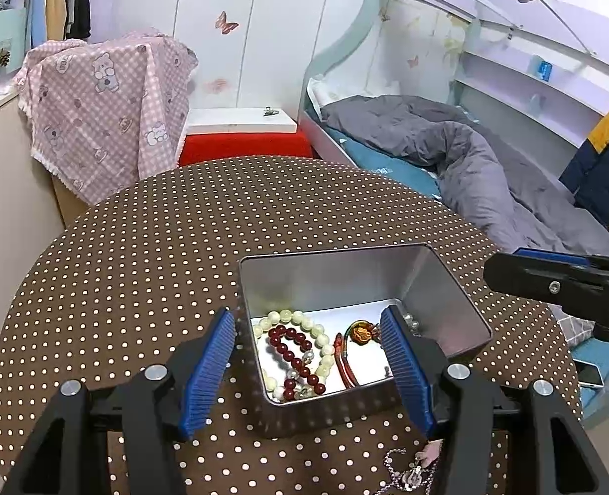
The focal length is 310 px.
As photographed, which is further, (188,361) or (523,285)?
(523,285)

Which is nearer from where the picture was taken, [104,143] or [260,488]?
[260,488]

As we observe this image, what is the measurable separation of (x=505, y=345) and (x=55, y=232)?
1.337m

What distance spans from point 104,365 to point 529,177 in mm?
1465

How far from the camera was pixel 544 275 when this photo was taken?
0.109 meters

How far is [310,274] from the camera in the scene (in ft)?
0.681

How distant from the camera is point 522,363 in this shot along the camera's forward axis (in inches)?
8.75

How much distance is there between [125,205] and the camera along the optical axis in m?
0.300

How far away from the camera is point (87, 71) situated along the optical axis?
25.33 inches

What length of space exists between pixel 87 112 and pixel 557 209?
1.694 m

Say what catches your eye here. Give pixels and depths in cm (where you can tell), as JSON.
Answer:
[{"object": "silver chain necklace", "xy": [398, 475]}, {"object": "red stool", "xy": [245, 146], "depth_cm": 139.5}, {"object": "red cord charm", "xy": [357, 333]}, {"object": "dark red bead bracelet", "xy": [296, 355]}, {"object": "pale bead bracelet", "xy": [300, 320]}, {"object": "pink checked cloth", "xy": [105, 111], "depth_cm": 74.5}]

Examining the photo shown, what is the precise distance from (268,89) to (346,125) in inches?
21.61

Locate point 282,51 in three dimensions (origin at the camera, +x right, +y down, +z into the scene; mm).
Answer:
(-122, -1070, 1432)

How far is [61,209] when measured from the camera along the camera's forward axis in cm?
91.4

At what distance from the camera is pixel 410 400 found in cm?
8.0

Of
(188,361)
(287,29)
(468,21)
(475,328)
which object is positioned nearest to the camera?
(188,361)

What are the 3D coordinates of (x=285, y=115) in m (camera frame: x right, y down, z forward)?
(-0.103, -0.711, 1.556)

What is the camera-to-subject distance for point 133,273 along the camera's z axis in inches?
9.36
